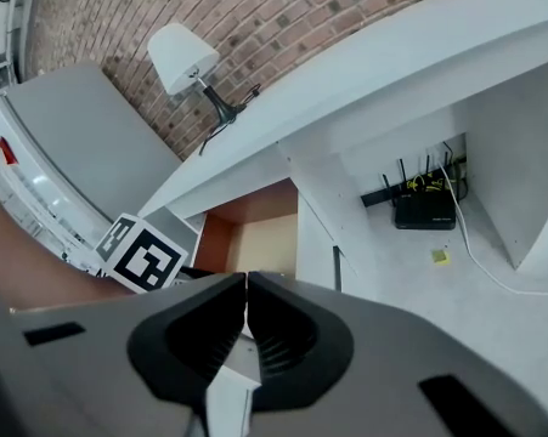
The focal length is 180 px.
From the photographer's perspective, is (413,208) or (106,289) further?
(413,208)

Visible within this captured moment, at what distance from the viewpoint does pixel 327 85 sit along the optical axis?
145mm

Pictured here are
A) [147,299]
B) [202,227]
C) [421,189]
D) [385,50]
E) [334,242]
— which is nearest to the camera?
[147,299]

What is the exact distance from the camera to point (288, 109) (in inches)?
6.45

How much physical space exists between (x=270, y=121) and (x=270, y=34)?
607 millimetres

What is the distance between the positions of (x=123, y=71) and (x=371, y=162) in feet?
4.220

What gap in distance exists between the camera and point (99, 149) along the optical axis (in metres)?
0.519

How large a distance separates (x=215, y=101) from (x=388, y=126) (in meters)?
0.535

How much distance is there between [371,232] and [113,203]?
1.114 meters

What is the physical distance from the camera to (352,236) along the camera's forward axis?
470 millimetres

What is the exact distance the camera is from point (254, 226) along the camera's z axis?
0.487m

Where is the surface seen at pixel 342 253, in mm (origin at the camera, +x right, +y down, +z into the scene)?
(152, 79, 410)

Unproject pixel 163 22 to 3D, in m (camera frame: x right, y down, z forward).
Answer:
(-0.435, -0.789, 0.400)

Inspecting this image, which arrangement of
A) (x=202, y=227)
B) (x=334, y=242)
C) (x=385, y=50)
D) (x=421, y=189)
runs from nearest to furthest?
(x=385, y=50) → (x=334, y=242) → (x=202, y=227) → (x=421, y=189)

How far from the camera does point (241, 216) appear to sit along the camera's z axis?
469mm

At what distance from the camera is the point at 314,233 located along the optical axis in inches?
12.09

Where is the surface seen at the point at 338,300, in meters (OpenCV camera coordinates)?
(0.027, 0.034, 0.074)

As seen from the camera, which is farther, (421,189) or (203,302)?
(421,189)

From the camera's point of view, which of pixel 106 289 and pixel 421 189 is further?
pixel 421 189

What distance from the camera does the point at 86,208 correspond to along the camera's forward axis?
18.61 inches

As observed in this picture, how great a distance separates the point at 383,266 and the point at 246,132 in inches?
30.27

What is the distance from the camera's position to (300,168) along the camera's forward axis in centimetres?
26.5

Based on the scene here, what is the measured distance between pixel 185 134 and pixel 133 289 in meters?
0.927
